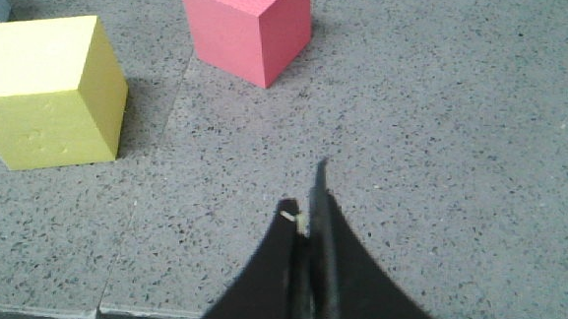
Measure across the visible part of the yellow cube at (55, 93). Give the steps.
Real span ≈ 8.3 cm
Edge pixels: (49, 19), (61, 165)
Apparent span = √((61 - 49)² + (165 - 19)²) = 146 px
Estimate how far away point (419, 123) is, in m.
0.30
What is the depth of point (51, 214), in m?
0.27
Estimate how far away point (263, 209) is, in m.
0.27
